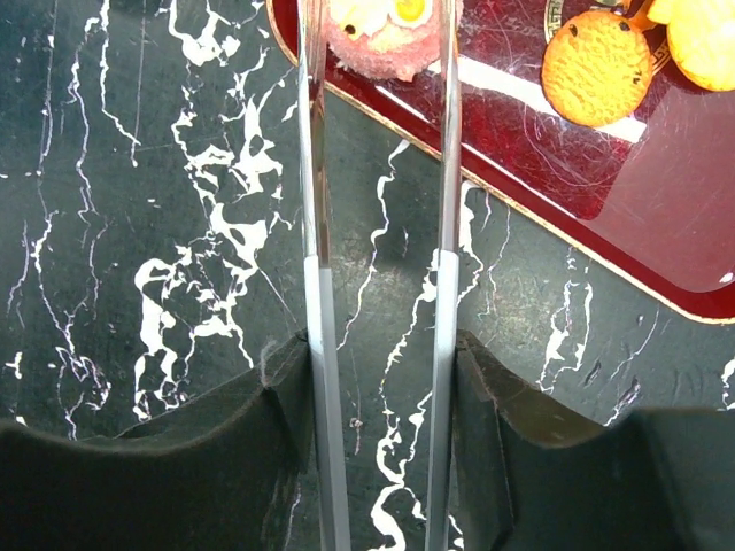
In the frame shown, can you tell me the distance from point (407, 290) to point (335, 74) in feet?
0.33

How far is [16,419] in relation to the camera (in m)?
0.29

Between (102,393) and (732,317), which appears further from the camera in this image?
(102,393)

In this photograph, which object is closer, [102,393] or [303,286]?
[303,286]

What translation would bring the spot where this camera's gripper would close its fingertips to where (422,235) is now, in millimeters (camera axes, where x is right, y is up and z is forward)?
(20, 37, 77)

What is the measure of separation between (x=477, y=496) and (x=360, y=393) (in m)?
0.17

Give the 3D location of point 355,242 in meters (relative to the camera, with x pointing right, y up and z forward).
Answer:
(-0.005, 0.015, 0.232)

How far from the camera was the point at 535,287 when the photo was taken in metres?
0.23

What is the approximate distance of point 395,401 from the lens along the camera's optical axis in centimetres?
25.3

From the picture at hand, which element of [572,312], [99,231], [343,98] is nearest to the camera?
[343,98]

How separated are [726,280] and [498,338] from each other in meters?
0.10

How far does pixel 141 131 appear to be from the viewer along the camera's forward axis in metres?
0.23

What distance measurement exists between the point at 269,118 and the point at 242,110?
0.040 feet

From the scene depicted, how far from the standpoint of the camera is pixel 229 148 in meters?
0.23

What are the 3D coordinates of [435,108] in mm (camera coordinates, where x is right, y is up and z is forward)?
(29, 69, 206)

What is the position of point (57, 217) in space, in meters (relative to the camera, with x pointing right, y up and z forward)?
(-0.148, 0.028, 0.251)

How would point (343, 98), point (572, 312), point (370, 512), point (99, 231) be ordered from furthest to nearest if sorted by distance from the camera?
point (370, 512) → point (99, 231) → point (572, 312) → point (343, 98)

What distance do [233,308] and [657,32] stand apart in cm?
22.0

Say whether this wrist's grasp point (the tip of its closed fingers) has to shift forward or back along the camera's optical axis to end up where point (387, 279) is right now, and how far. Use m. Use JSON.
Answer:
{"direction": "forward", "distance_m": 0.086}

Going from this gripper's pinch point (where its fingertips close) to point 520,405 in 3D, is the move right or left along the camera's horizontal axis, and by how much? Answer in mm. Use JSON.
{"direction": "right", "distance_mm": 21}

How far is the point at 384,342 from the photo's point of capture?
0.24 m

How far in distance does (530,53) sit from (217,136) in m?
0.14

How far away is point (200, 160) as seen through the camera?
232mm

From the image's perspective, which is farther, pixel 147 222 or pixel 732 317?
pixel 147 222

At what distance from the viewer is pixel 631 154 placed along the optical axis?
7.87 inches

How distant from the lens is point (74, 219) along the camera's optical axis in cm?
25.0

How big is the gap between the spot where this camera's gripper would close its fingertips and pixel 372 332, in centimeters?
9.5
